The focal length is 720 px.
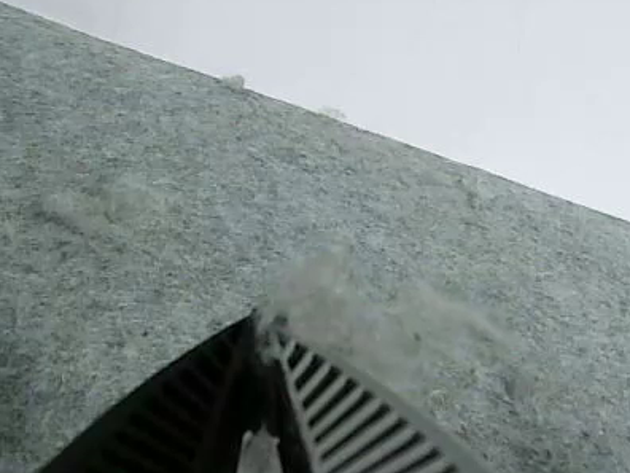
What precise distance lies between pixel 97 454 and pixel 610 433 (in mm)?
257

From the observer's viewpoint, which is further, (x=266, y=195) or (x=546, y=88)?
(x=546, y=88)

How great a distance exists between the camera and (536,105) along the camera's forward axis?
0.425 meters

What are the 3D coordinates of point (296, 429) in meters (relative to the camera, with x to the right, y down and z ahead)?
(-0.003, 0.028, 0.103)

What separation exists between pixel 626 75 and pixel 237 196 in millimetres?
238

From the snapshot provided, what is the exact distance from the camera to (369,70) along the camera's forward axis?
41.9 centimetres

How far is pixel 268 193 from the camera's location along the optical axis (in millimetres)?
346

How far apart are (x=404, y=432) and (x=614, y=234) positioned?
0.390 m

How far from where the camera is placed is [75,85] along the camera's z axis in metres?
0.364

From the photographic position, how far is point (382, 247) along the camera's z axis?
1.129ft

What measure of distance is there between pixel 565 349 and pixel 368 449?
0.261 metres

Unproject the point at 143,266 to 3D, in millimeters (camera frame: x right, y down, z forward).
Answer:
(-66, 12, 277)

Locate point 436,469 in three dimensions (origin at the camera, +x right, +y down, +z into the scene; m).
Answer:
(0.015, 0.029, 0.089)

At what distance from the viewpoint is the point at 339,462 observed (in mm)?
94

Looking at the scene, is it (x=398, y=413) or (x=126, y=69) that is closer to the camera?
(x=398, y=413)

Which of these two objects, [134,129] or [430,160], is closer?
[134,129]

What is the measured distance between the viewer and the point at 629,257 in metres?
0.428

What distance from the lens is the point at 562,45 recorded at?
1.323 feet

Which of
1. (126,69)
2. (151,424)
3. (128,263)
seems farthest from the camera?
(126,69)

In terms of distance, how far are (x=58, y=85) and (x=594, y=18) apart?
28.6 centimetres

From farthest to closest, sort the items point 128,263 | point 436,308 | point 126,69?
1. point 126,69
2. point 436,308
3. point 128,263

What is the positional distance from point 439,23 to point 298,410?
33.6 cm

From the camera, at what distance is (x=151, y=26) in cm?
40.9
